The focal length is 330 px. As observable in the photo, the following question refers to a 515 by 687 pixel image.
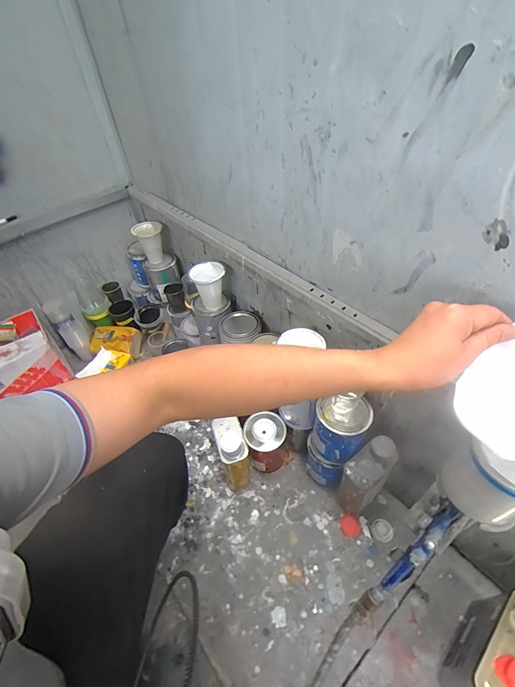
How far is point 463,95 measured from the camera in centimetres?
31.8

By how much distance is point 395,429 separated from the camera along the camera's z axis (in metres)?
0.665

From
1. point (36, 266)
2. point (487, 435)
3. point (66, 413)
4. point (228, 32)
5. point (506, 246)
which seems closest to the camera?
point (66, 413)

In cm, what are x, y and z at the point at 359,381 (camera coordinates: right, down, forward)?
(9.9, 3.7, 32.0)

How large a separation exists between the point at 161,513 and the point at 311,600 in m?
0.374

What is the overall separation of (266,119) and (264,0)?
13.3 cm

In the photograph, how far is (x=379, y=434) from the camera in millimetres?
687

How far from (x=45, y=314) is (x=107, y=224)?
372mm

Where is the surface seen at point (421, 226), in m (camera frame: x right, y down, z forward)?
(0.206, -0.147, 0.413)

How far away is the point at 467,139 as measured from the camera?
33.2cm

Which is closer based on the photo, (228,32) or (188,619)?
(228,32)

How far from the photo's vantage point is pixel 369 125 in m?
0.401

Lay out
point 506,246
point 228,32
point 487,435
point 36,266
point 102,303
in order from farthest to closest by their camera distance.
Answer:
point 102,303
point 36,266
point 228,32
point 506,246
point 487,435

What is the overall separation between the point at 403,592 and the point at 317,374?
63.9cm

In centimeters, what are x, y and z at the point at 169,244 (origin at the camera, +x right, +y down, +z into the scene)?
(-29.0, -32.5, 108.7)

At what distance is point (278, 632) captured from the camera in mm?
639

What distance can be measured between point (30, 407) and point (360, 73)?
47.9cm

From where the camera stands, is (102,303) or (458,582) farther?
(102,303)

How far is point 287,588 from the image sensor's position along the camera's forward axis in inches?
26.64

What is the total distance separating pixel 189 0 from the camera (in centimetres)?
52.7

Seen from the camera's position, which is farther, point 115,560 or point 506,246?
point 115,560

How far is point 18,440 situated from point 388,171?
0.470m

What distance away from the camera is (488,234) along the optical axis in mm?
360
